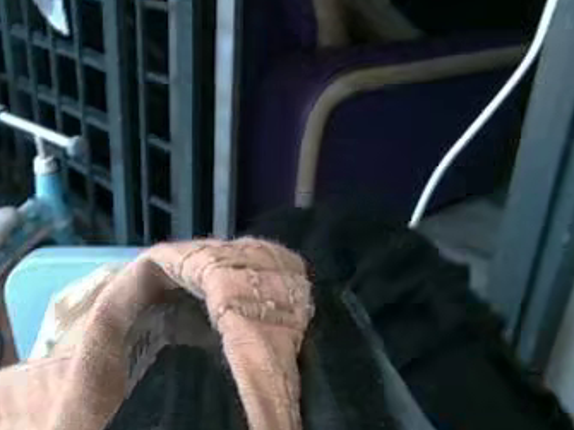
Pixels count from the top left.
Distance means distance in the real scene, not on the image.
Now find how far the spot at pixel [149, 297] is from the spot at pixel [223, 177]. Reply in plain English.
Approximately 139.6 cm.
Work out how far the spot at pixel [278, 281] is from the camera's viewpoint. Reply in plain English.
It's 7.9 cm away.
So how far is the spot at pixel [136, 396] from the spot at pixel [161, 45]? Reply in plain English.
Roughly 138.1 cm.
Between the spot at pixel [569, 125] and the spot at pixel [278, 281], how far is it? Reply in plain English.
They're about 76.0 cm apart.
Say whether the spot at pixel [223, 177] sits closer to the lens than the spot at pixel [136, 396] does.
No
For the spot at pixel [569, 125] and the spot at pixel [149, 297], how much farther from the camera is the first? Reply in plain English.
It's 68.2 cm deeper.
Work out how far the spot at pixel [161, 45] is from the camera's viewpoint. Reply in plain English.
Looks like 137.7 cm.
